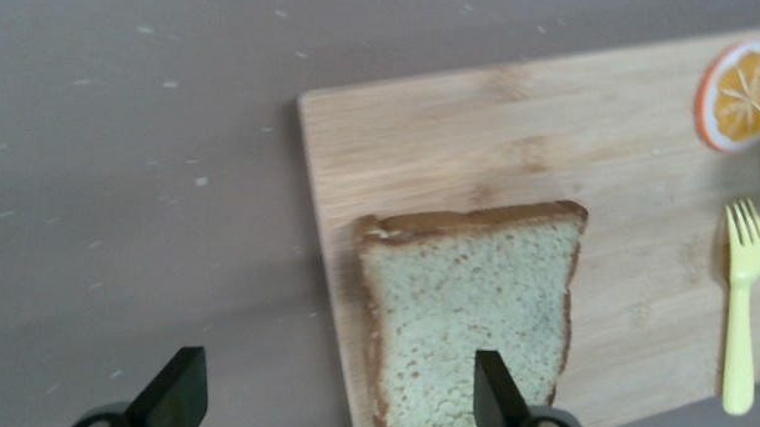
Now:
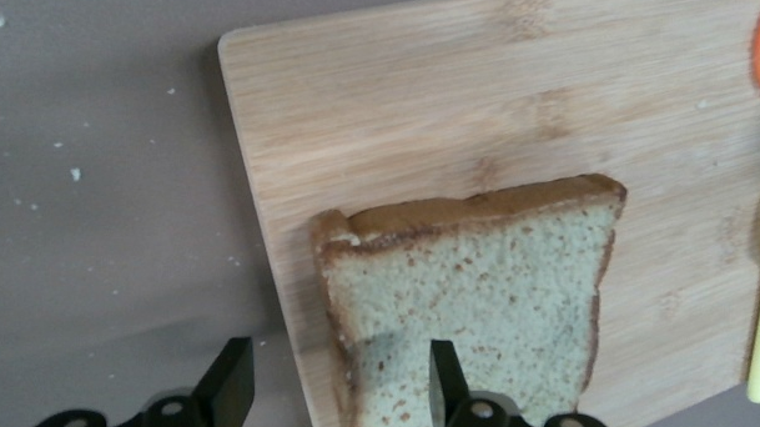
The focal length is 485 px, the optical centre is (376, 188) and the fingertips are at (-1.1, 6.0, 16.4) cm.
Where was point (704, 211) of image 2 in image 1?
[666, 237]
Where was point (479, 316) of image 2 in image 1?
[473, 300]
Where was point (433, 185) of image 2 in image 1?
[443, 202]
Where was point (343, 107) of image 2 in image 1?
[380, 144]
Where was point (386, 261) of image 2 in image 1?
[405, 251]
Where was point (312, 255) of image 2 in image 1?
[354, 246]
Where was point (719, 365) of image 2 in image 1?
[693, 375]
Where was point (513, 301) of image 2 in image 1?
[499, 291]
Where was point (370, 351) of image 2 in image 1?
[391, 318]
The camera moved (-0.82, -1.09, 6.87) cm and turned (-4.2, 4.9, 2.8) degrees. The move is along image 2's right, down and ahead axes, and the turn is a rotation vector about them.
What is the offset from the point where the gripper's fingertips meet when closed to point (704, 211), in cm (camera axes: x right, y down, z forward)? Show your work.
Same point in image 1: (666, 237)
Lens distortion: small
Corrected for the turn = (666, 237) rotated by (4.2, -4.9, -2.8) degrees = (612, 187)
Disparity in x = 612 - 704 = -92 px
Pixels from centre = 612 - 376 = 236 px
Depth = (focal length * move right - pixels from centre * move ahead) / disparity = (485 * (-0.82) - 236 * 6.87) / (-92) = (-397.7 - 1621.32) / (-92) = -2019.02 / (-92) = 21.9 cm
Right of the camera ~ 15.0 cm
Down from the camera ~ 1.1 cm
Offset = (right, down, depth) - fingertips = (15.0, 1.1, 21.9) - (-1.1, 6.0, 16.4) = (16.1, -4.9, 5.5) cm
If I closed now, would that point be between the fingertips? no
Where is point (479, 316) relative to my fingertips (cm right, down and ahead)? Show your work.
Same point in image 1: (473, 300)
Lens distortion: small
Corrected for the turn = (473, 300) rotated by (4.2, -4.9, -2.8) degrees = (434, 258)
Disparity in y = 258 - 316 = -58 px
Pixels from centre = 258 - 188 = 70 px
Depth = (focal length * move down - pixels from centre * move ahead) / disparity = (485 * (-1.09) - 70 * 6.87) / (-58) = (-528.65 - 480.9) / (-58) = -1009.55 / (-58) = 17.4 cm
Right of the camera = (x - centre x) * depth / focal length = (479 - 376) * 17.4 / 485 = 3.7 cm
Down from the camera = (y - centre y) * depth / focal length = (316 - 188) * 17.4 / 485 = 4.6 cm
Offset = (right, down, depth) - fingertips = (3.7, 4.6, 17.4) - (-1.1, 6.0, 16.4) = (4.8, -1.4, 1.0) cm
If I closed now, would that point be between the fingertips? maybe
